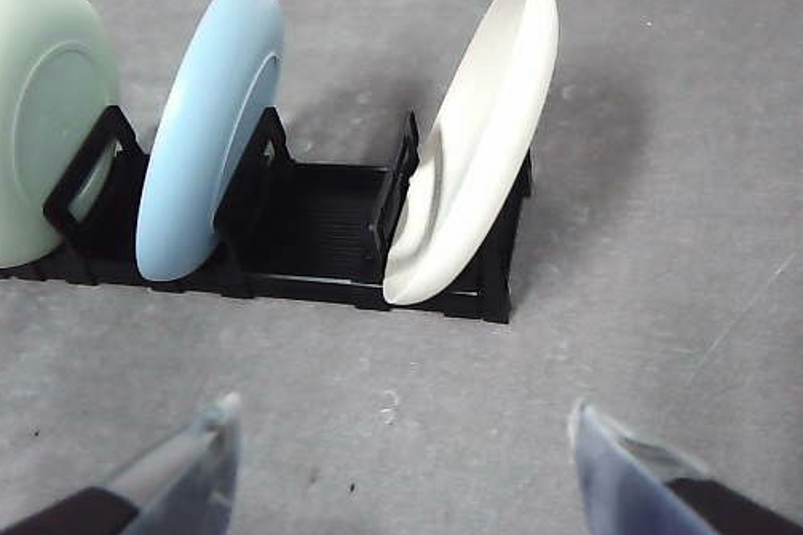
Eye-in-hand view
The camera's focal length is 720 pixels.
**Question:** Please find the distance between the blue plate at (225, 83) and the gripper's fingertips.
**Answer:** Distance is 0.287 m.

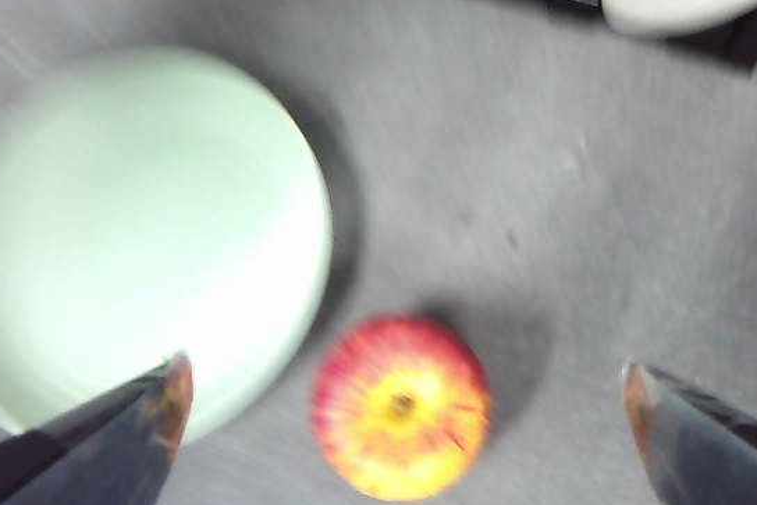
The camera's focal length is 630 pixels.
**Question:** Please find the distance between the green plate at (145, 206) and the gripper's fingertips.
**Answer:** Distance is 0.247 m.

